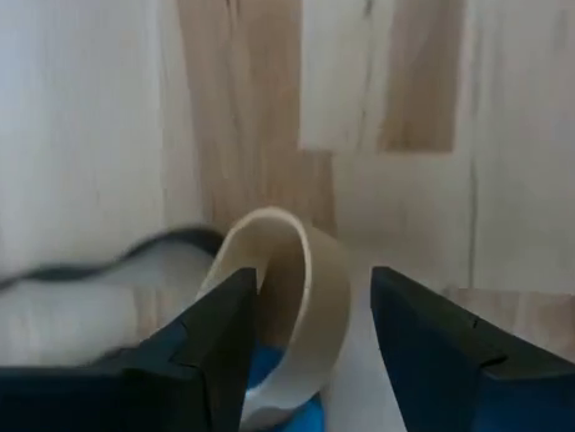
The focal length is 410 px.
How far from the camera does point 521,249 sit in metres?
0.12

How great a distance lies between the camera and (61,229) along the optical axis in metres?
0.14

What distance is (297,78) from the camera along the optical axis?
118 mm

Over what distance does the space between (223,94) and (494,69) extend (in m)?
0.08

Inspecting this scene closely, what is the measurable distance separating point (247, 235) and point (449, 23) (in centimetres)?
8.1

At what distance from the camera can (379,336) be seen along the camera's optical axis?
99mm

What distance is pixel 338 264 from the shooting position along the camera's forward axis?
11.3 centimetres

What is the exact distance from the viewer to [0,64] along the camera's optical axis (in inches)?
5.15

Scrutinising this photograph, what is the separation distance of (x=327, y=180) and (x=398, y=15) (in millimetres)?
49

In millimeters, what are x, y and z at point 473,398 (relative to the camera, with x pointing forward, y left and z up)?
(61, -28, -28)

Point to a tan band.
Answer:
(286, 289)

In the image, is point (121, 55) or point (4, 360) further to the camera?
point (4, 360)

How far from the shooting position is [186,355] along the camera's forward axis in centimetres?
6.1

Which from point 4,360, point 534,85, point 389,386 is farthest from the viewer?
point 4,360

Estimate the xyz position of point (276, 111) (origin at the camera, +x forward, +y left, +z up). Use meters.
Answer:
(0.120, 0.003, 0.031)

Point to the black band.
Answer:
(55, 275)

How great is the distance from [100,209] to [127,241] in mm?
14

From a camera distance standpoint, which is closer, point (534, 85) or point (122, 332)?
point (534, 85)

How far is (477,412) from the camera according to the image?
0.06 metres
